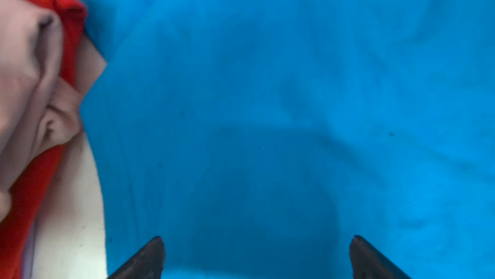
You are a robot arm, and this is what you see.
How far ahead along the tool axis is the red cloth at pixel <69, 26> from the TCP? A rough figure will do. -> 6 cm
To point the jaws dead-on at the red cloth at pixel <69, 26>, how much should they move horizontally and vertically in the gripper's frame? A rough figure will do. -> 11 cm left, 9 cm up
